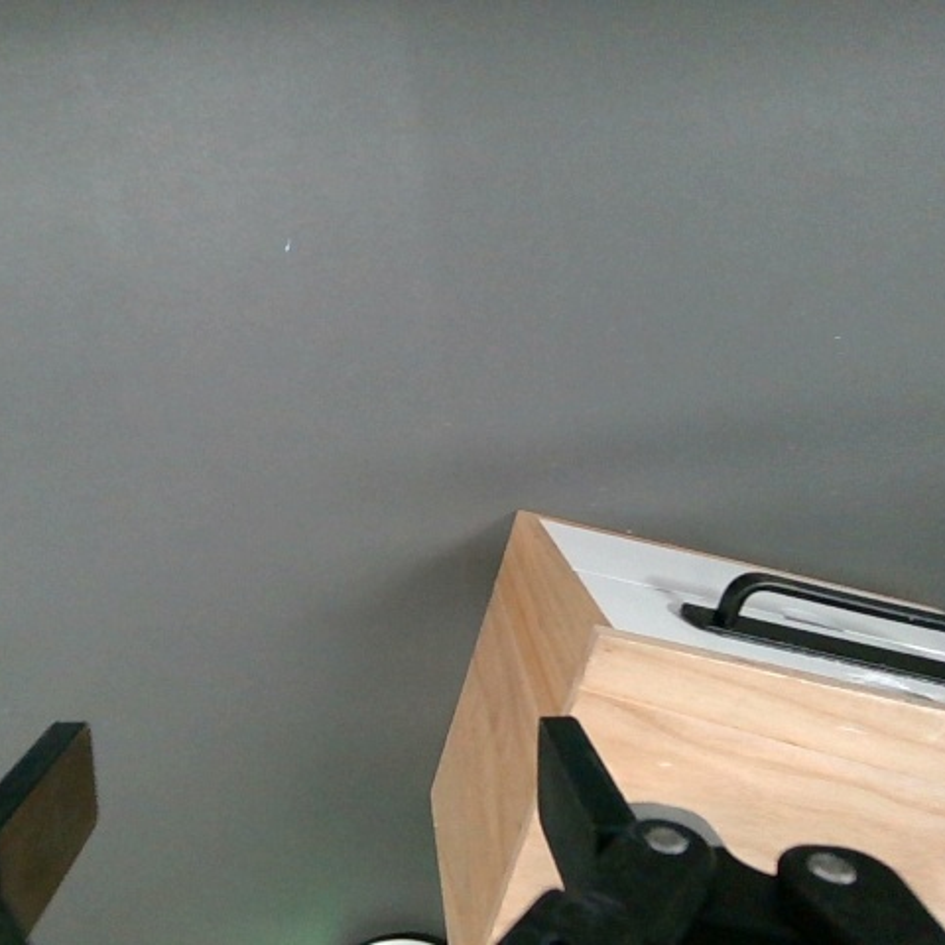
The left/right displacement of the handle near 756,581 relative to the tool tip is 22.6 centimeters to the right.
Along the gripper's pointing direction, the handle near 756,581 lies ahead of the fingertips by 25.6 centimeters.
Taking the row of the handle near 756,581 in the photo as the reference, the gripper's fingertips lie below it.
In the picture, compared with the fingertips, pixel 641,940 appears lower.
